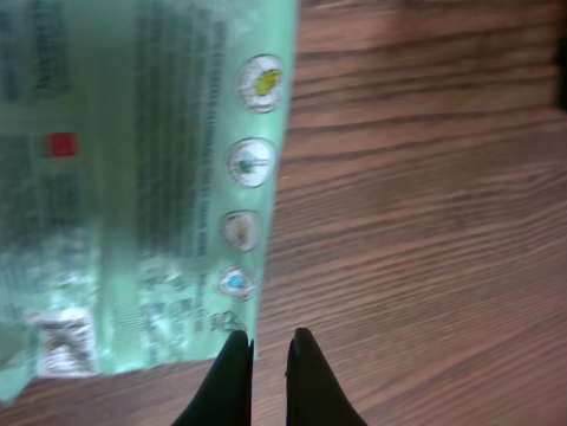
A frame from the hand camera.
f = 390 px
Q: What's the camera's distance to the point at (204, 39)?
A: 86 mm
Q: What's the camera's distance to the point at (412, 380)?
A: 192 mm
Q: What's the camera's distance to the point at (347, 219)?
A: 141 mm
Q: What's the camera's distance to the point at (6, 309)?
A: 102 mm
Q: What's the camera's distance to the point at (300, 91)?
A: 116 mm
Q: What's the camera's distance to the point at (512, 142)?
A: 152 mm
